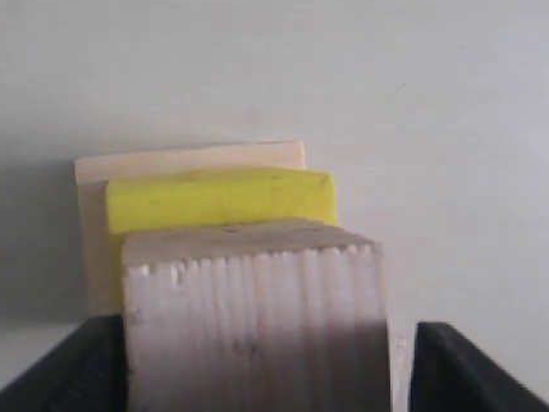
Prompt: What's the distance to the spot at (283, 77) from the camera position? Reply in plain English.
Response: It's about 305 millimetres away.

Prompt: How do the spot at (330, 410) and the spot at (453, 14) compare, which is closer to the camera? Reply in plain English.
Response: the spot at (330, 410)

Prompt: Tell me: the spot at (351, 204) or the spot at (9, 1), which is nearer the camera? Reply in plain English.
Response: Closer: the spot at (9, 1)

